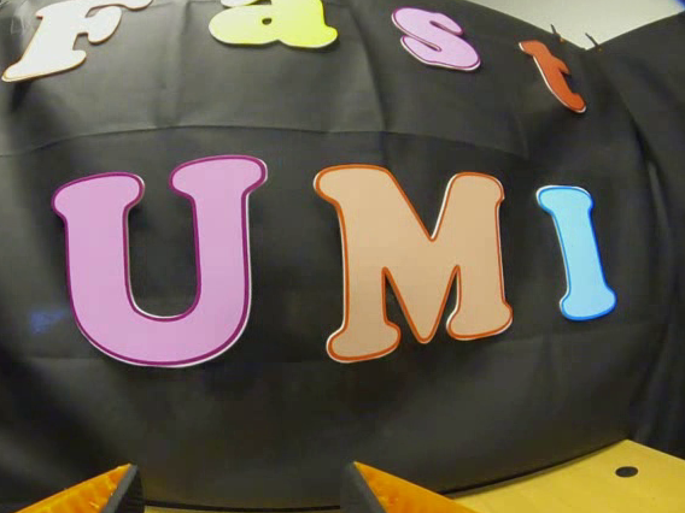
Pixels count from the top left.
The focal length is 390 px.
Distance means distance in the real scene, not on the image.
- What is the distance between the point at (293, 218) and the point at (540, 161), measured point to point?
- ~0.534 metres
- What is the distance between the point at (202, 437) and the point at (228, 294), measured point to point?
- ~0.253 metres
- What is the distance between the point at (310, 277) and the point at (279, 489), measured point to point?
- ~0.385 metres
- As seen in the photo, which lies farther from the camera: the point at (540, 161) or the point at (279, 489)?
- The point at (540, 161).
